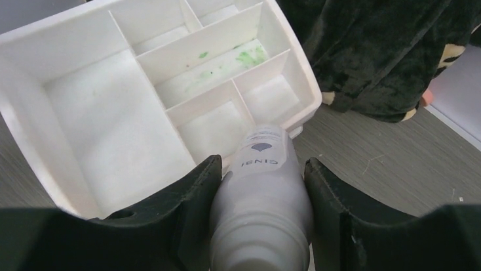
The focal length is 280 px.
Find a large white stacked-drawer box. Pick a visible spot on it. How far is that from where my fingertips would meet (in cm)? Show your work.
Where the fingertips would meet: at (261, 162), depth: about 14.9 cm
Large white stacked-drawer box: at (169, 69), depth: about 27.3 cm
Ahead = object depth - fingertip depth = 27.3 - 14.9 = 12.4 cm
Right of the fingertips: about -9.1 cm
Down from the fingertips: about -7.4 cm
Straight-line distance = sqrt(ahead^2 + right^2 + down^2) = sqrt(12.4^2 + (-9.1)^2 + (-7.4)^2) = 17.1 cm
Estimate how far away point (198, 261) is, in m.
0.096
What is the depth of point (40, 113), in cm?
23.6
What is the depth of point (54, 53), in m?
0.247
